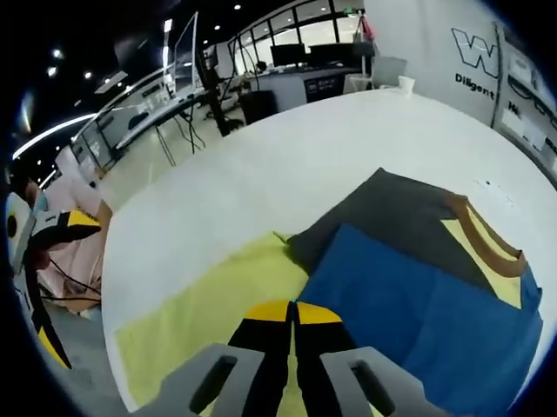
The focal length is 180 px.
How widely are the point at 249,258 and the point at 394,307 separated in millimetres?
126

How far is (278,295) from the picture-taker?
131mm

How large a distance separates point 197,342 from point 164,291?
0.229ft

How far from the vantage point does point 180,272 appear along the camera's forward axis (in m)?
0.161

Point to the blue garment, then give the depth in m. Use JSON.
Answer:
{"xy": [408, 304], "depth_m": 0.103}

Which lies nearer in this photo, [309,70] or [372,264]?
[372,264]

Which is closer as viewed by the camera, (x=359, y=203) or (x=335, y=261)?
(x=335, y=261)

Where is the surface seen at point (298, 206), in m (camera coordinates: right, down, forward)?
(0.009, -0.011, 0.193)

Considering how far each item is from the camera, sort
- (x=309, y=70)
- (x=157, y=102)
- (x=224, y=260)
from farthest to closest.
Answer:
1. (x=157, y=102)
2. (x=309, y=70)
3. (x=224, y=260)

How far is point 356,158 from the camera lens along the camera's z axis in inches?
9.26

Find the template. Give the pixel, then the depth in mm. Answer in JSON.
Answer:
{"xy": [196, 317], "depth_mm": 127}

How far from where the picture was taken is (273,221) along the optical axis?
0.184 m

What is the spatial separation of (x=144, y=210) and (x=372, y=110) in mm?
545

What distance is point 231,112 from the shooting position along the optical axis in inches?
131.00

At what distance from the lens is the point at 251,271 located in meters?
0.149

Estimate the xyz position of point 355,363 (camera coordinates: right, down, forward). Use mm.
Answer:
(24, 53, 48)

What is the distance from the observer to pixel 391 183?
0.608 ft

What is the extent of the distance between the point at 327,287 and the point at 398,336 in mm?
66

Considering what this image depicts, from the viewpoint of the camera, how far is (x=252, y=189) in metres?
0.225
